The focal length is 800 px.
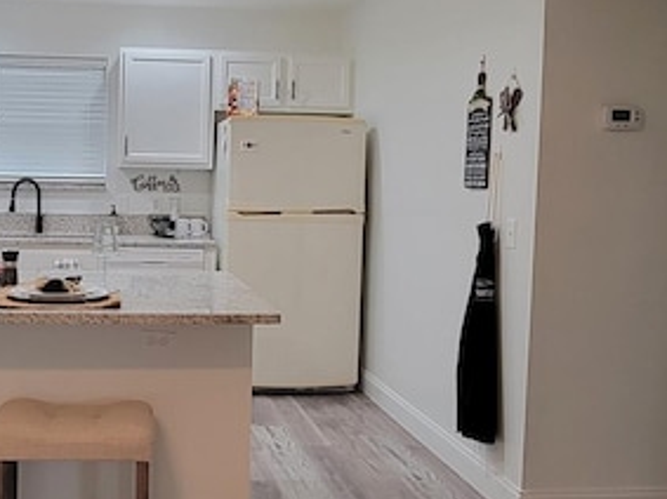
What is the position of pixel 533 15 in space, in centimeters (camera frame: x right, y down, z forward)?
(74, -89, 322)

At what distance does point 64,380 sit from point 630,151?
2.25 metres

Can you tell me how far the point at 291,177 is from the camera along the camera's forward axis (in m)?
4.82

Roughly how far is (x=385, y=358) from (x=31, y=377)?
8.64ft

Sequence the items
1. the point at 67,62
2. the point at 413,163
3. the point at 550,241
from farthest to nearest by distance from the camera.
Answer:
the point at 67,62 → the point at 413,163 → the point at 550,241

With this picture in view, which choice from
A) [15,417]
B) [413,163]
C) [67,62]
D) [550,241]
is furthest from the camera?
[67,62]

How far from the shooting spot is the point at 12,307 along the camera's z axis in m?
2.27

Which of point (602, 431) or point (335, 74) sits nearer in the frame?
point (602, 431)

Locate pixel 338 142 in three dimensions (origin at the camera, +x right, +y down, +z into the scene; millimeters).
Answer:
(15, -645, 4891)

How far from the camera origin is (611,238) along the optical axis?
3298 millimetres

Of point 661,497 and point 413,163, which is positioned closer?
point 661,497

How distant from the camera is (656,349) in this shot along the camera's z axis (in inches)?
134

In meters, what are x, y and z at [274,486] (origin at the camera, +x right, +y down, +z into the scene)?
(-0.26, 1.01, 3.48)

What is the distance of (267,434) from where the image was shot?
13.7ft

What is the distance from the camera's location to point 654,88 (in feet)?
10.7

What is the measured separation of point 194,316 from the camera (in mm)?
2327

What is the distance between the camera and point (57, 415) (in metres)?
2.29

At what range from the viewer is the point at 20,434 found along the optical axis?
83.4 inches

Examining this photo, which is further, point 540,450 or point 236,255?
point 236,255

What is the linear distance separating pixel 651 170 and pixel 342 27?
9.14 ft

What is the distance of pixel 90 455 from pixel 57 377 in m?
0.44

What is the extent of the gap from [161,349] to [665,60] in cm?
217

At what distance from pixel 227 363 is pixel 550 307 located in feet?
4.32
